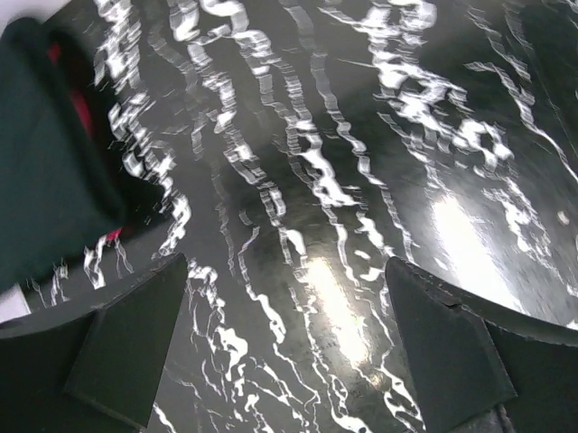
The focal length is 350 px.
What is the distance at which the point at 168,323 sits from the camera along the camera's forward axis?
13.0 cm

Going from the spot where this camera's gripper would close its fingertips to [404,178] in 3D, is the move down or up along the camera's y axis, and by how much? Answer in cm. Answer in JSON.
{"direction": "up", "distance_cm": 5.6}

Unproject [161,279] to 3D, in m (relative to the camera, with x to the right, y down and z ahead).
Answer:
(-0.044, 0.020, 0.121)

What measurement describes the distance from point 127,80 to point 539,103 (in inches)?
15.29

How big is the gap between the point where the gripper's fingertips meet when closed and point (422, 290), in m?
0.058

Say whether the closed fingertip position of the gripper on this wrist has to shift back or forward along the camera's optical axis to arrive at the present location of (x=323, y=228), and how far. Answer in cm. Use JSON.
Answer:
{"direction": "forward", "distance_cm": 18.5}

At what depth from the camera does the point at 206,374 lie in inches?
14.89

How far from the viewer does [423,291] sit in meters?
0.111

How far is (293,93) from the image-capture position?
330 millimetres

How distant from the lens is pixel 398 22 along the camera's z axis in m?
0.302

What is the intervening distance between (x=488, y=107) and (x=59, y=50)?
0.443m

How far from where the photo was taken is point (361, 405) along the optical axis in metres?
0.341

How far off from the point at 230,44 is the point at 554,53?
27.8 cm

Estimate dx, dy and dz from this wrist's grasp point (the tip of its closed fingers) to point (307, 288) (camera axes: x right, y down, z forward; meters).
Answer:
(0.019, 0.047, 0.194)

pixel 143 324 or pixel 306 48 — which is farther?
pixel 306 48

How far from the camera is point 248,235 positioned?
35.3cm

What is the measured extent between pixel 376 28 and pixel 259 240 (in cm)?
22.1

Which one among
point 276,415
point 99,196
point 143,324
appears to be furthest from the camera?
point 276,415

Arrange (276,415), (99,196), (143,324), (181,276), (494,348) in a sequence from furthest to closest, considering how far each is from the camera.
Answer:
1. (276,415)
2. (99,196)
3. (181,276)
4. (143,324)
5. (494,348)

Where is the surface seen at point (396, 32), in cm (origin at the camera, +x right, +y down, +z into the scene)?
(9.3, -16.3, 30.4)

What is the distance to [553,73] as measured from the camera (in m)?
0.279

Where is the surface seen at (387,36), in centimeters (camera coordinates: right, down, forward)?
(8.5, -16.1, 30.6)

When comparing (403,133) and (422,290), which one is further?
(403,133)

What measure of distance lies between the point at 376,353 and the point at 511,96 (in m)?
0.254

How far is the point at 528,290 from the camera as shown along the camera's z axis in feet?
0.973

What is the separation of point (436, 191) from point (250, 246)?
181mm

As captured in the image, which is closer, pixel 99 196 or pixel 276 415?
pixel 99 196
